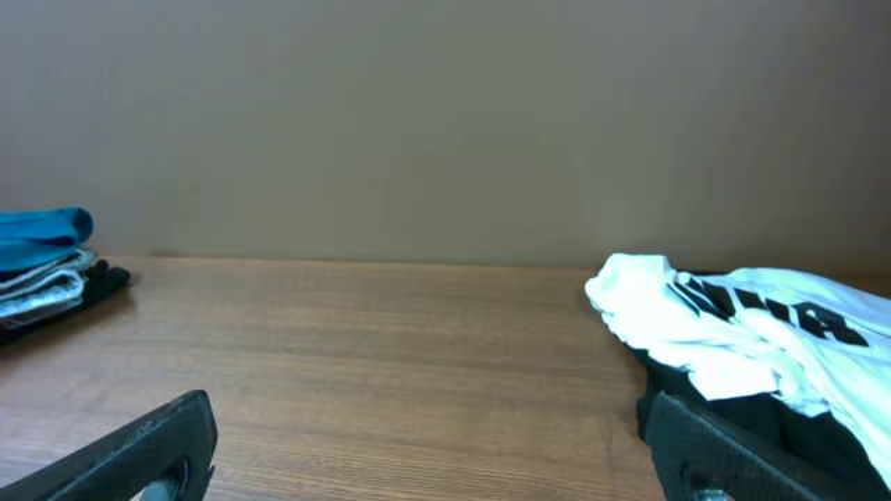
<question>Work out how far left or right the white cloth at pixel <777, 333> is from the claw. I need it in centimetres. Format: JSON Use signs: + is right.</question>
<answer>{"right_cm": 29.0}</answer>
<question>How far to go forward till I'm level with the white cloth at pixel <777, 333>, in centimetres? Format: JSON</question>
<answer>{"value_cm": 25.3}</answer>
